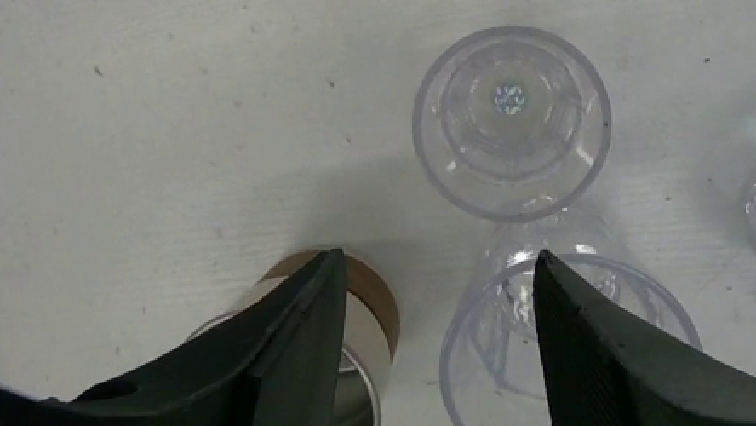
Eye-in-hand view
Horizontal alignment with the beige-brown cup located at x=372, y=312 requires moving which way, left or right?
left

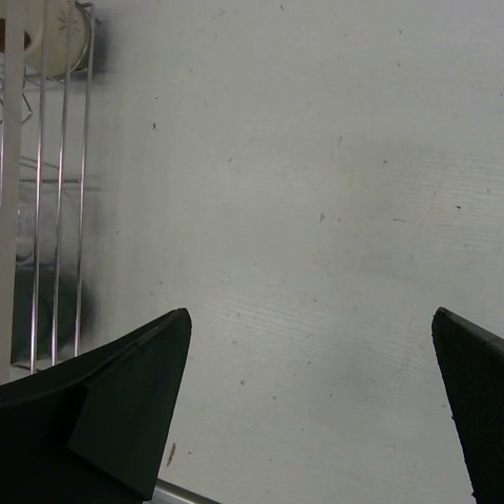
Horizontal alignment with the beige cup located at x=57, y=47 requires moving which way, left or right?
left

